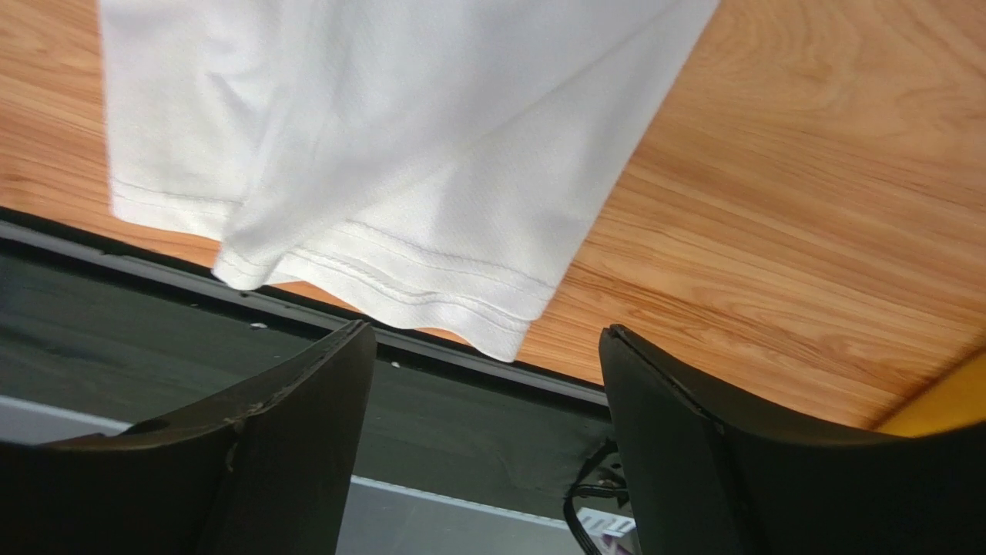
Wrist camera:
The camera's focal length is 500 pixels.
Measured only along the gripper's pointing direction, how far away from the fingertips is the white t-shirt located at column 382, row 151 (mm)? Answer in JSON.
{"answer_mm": 72}

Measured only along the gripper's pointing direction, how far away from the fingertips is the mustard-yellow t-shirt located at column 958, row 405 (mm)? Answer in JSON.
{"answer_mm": 21}

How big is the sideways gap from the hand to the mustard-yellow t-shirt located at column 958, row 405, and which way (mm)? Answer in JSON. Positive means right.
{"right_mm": 228}

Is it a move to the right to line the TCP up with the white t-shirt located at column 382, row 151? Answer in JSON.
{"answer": false}

